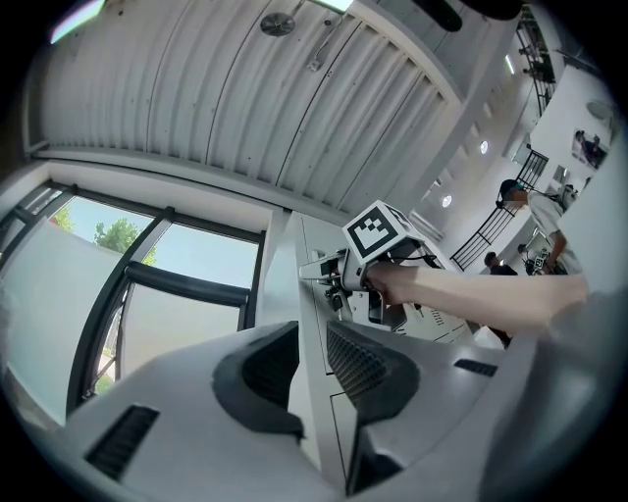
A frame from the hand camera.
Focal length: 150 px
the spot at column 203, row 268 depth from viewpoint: 0.973 m
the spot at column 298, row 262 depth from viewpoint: 0.322 m
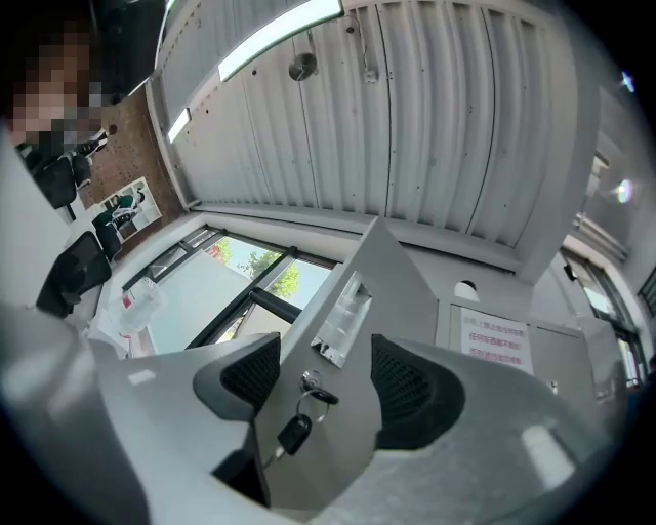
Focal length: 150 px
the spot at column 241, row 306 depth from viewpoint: 1.221 m
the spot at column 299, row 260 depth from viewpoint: 1.761 m
